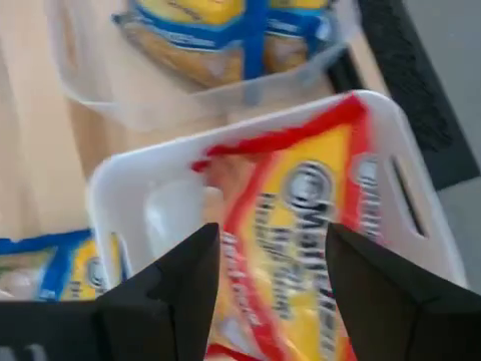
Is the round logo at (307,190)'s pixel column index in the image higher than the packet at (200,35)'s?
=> Yes.
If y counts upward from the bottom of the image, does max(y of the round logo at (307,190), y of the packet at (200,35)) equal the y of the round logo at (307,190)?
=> No.
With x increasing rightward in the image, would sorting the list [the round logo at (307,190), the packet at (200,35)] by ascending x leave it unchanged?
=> No.
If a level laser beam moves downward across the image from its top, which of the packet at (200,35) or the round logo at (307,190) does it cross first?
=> The packet.
